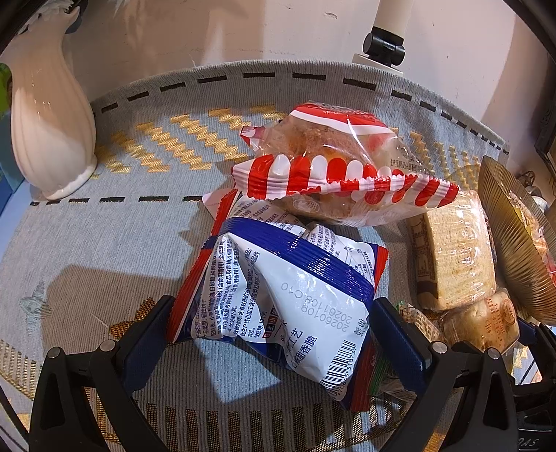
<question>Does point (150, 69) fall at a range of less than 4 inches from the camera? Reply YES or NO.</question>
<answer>NO.</answer>
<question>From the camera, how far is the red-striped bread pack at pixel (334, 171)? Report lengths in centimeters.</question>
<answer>Somewhere near 8.1 centimeters.</answer>
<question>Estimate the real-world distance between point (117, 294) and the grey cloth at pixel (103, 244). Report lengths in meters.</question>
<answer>About 0.042 meters, straight-line.</answer>
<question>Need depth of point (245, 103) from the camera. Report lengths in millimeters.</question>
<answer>Estimated at 174 millimeters.</answer>
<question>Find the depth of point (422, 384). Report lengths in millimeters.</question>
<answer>Estimated at 47 millimeters.</answer>
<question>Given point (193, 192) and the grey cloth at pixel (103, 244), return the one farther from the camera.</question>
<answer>Point (193, 192) is farther.</answer>
